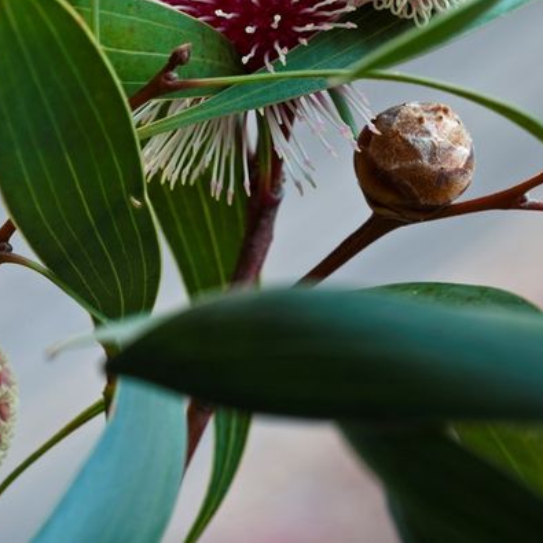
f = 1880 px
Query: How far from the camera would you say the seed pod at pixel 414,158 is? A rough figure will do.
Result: 317 mm.
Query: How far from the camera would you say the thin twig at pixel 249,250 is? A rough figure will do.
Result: 348 mm.
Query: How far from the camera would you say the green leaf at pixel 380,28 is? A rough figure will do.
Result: 314 mm.
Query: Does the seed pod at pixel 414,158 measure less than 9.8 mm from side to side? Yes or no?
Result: No.
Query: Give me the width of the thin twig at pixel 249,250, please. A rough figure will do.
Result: 5 mm.
